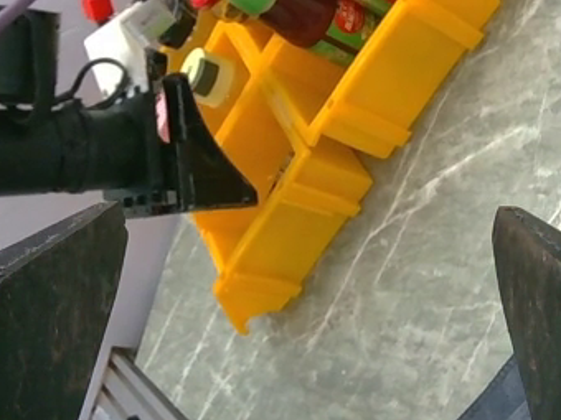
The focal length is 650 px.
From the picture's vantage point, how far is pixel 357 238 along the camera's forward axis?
508mm

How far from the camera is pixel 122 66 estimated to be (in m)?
0.46

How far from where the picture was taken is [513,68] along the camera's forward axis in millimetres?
415

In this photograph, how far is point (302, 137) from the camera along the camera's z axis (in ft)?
1.51

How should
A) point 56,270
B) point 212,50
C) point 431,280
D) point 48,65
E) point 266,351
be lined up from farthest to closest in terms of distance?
point 212,50 > point 266,351 > point 431,280 > point 48,65 > point 56,270

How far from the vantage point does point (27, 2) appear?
0.39 meters

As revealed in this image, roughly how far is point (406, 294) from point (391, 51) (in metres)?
0.17

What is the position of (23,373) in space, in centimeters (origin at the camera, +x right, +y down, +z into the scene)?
(-4.1, 2.6, 11.0)

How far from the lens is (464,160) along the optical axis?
0.43 metres

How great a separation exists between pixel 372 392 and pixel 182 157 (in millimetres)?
208

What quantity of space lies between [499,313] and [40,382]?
1.048ft

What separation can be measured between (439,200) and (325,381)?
16.4 cm

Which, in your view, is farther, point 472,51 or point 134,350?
point 134,350

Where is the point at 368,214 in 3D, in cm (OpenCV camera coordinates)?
(6.9, 0.3, 50.3)

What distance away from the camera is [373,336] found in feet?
1.54

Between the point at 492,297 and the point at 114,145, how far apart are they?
25.9 centimetres

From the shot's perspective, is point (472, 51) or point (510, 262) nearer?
point (510, 262)

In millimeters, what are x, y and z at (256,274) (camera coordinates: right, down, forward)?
(-18, 49, 517)

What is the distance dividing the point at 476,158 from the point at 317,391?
21.4 cm

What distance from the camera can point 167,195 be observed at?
1.474ft

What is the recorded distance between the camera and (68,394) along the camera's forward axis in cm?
12.8

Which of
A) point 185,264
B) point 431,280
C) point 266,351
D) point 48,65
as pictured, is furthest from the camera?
point 185,264

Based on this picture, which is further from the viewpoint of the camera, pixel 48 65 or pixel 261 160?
pixel 261 160
